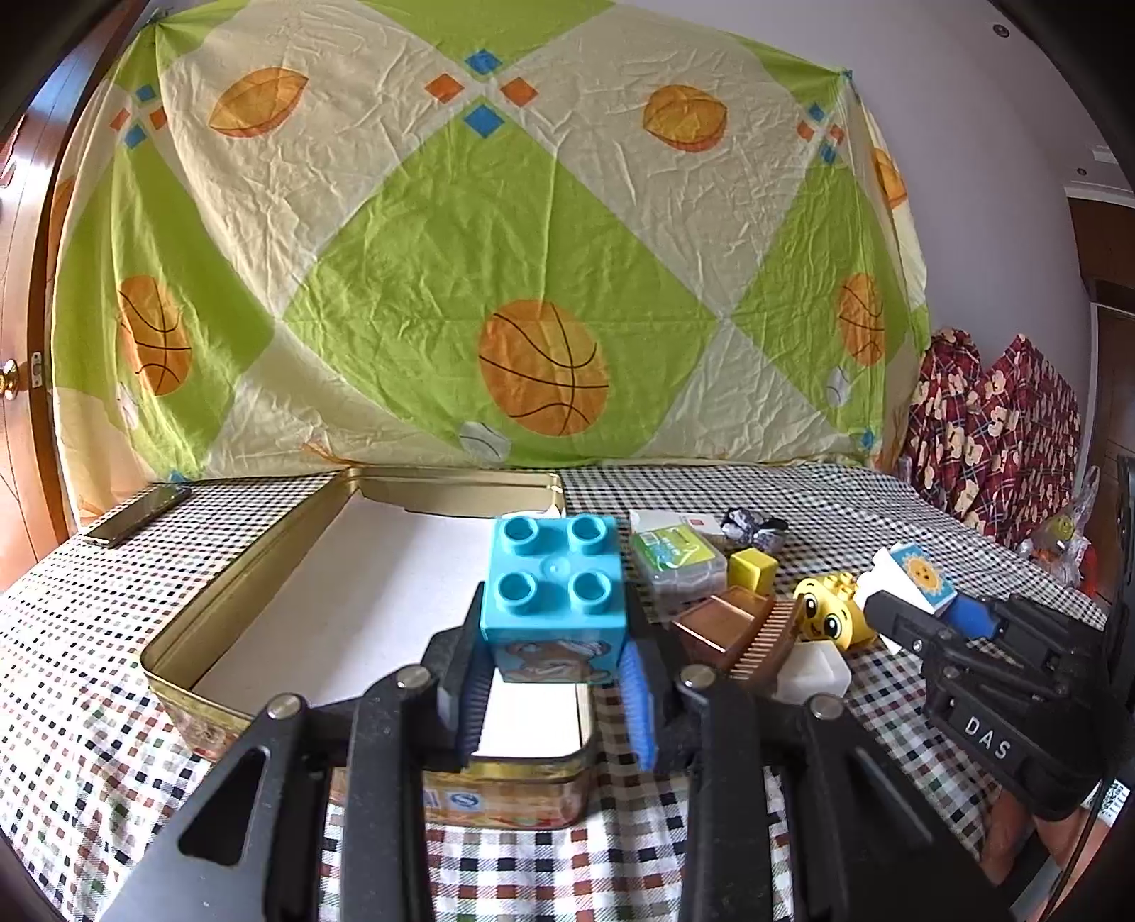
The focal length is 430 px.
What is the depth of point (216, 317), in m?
0.374
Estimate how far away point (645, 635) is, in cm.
9.2
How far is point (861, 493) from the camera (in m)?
0.508
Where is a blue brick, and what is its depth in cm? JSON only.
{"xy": [553, 609], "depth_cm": 9.0}
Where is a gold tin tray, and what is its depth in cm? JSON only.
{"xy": [494, 792], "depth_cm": 11.5}
